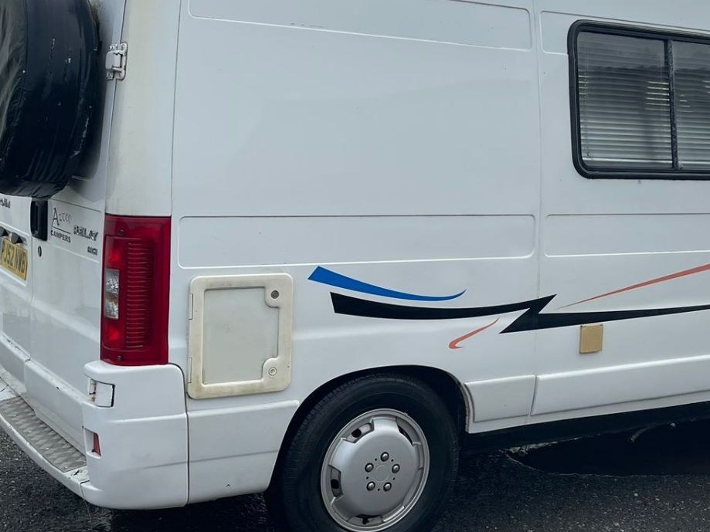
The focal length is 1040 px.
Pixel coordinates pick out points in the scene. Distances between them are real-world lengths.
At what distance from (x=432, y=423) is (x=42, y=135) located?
1.84 metres

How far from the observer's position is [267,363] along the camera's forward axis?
12.6ft

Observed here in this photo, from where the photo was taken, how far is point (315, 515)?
4071mm

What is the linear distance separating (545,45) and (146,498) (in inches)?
92.7

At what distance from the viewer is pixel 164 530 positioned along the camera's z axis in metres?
4.65

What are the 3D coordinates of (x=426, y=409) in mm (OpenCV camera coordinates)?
(295, 577, 4230)

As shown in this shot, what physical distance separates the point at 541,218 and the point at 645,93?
0.83 metres

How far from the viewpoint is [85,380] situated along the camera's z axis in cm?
392

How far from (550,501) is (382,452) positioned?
4.05 feet

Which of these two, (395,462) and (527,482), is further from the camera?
(527,482)

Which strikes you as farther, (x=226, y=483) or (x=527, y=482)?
(x=527, y=482)

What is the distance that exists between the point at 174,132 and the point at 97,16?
60cm

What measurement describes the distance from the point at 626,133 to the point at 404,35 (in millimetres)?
1185

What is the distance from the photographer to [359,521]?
165 inches

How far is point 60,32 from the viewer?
370 cm

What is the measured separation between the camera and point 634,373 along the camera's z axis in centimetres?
469

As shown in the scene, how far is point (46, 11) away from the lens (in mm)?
3724

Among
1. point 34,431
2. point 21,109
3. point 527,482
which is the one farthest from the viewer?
point 527,482

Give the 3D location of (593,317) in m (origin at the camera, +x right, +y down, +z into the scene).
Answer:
(1.05, 0.23, 4.52)

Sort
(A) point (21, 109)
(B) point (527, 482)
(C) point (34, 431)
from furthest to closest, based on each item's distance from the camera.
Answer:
(B) point (527, 482) > (C) point (34, 431) > (A) point (21, 109)

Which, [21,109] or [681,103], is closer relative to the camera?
[21,109]

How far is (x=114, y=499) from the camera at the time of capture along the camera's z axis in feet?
12.2

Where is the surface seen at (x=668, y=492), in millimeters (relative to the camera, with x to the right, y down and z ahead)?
(1551, 1122, 5063)
